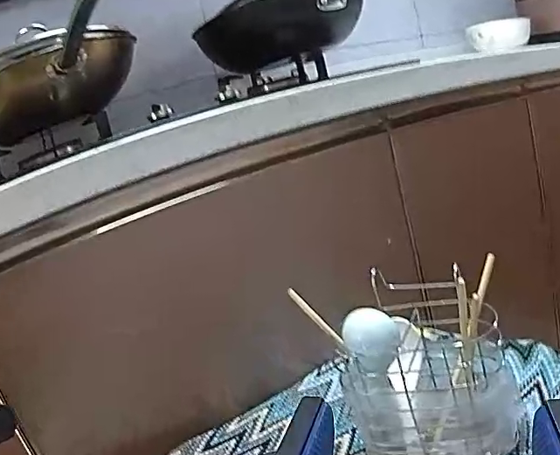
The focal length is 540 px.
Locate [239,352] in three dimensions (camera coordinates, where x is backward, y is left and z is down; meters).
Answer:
(-0.637, 0.052, 0.147)

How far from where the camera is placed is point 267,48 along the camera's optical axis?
0.88 metres

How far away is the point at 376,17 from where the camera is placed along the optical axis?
1327mm

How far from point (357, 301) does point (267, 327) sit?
0.13m

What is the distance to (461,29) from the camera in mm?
1438

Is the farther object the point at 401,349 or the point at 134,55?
the point at 134,55

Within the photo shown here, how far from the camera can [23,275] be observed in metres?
0.52

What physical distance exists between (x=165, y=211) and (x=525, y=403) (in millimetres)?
429

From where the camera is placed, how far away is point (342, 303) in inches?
27.32

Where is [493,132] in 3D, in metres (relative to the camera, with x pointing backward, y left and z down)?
(-0.782, -0.324, -0.153)

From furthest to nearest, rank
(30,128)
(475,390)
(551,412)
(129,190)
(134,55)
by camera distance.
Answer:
(134,55)
(30,128)
(129,190)
(475,390)
(551,412)

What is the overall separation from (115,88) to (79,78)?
9.9 cm

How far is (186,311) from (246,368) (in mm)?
106

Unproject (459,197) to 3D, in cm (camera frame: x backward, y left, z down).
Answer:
(-76.2, -26.2, -4.6)

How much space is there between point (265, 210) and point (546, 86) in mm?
552

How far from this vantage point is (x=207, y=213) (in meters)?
0.61

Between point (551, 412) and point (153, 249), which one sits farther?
point (153, 249)

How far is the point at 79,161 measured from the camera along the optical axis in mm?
536

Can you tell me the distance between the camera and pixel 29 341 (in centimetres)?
53.0

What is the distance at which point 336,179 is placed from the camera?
0.67m

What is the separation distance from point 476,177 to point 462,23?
0.88m

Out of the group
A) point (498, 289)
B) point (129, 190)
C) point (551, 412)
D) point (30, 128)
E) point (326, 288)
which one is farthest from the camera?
point (498, 289)

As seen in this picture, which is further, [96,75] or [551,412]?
[96,75]
